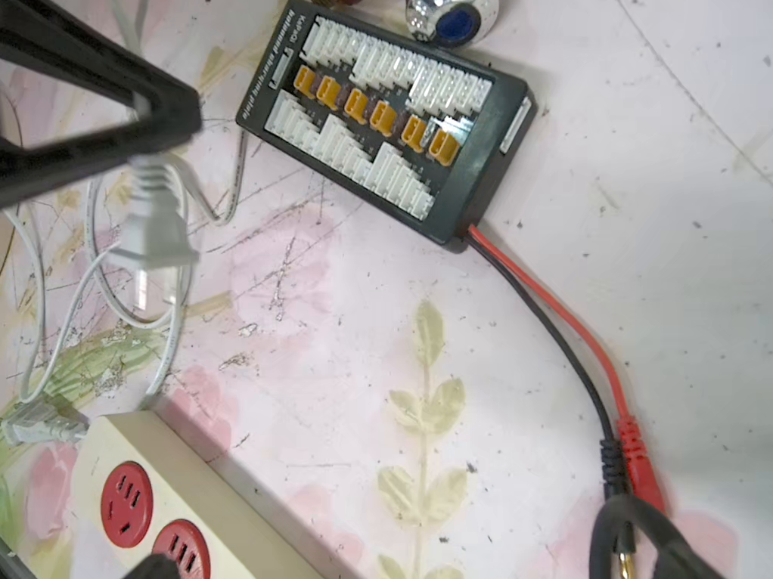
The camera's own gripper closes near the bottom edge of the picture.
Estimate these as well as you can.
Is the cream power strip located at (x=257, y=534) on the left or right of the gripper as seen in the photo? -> left
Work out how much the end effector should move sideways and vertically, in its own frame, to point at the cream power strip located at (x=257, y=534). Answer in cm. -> left 7.1 cm, then down 11.1 cm
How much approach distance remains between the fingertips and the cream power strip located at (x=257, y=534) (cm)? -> 9.7 cm
